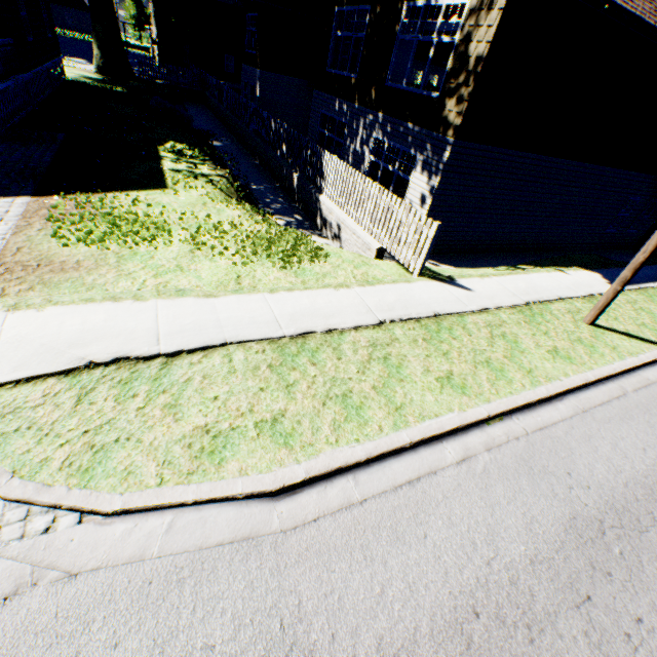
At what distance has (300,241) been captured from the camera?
312 inches

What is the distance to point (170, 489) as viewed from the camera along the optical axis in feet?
9.71

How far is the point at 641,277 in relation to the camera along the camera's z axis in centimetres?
1050

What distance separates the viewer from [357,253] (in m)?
9.36

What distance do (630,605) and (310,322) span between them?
15.3 feet

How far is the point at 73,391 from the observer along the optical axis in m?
3.53

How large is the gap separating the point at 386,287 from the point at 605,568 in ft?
16.3

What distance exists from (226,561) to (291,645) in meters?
0.76

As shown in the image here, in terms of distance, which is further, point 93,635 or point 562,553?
point 562,553

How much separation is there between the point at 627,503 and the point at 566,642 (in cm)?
204

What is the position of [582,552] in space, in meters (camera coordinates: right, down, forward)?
(2.58, 2.28, 3.34)

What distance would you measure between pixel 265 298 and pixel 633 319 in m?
8.64

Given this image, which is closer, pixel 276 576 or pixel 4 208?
pixel 276 576

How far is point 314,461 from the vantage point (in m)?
3.44

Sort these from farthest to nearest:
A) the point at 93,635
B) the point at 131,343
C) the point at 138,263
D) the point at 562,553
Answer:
the point at 138,263 → the point at 131,343 → the point at 562,553 → the point at 93,635

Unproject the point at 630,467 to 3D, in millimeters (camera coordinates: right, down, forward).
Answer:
(4001, 1841, 4348)

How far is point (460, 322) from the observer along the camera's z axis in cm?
618

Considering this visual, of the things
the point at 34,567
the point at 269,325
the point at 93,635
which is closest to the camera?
the point at 93,635

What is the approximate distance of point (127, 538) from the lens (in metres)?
2.68

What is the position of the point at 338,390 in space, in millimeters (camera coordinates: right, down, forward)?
(127, 807, 4270)

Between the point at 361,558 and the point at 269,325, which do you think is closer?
the point at 361,558

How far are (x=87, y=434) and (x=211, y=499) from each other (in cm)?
140

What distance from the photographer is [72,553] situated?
254cm
